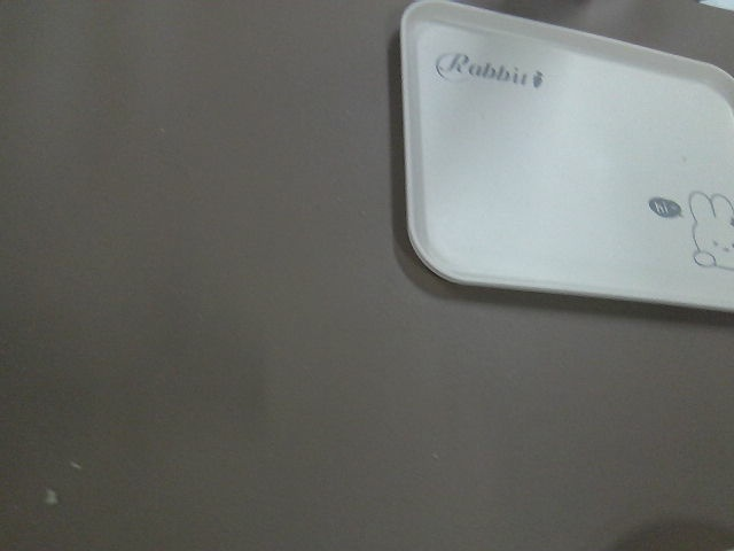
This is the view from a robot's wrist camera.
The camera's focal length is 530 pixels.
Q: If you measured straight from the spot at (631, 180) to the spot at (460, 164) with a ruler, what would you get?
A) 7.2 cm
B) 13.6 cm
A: B
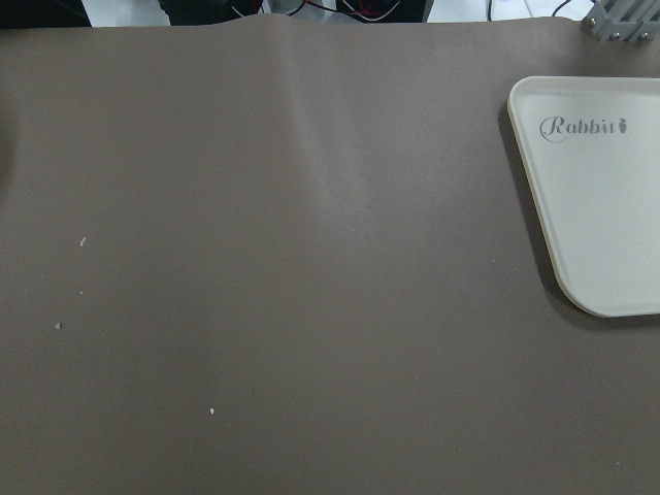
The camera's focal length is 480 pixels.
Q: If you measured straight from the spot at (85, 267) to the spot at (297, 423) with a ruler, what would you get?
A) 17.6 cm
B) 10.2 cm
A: A
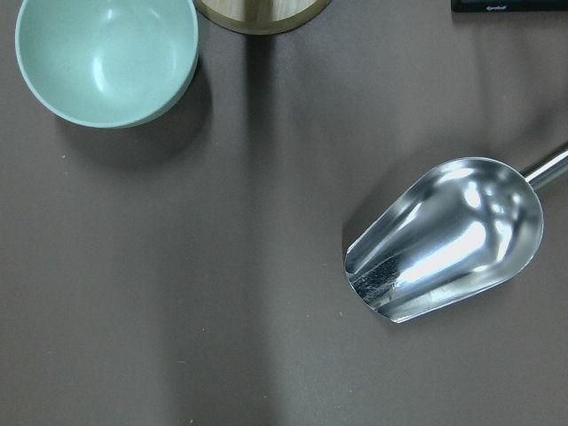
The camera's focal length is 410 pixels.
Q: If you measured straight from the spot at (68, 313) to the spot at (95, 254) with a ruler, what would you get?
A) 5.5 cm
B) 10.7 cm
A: A
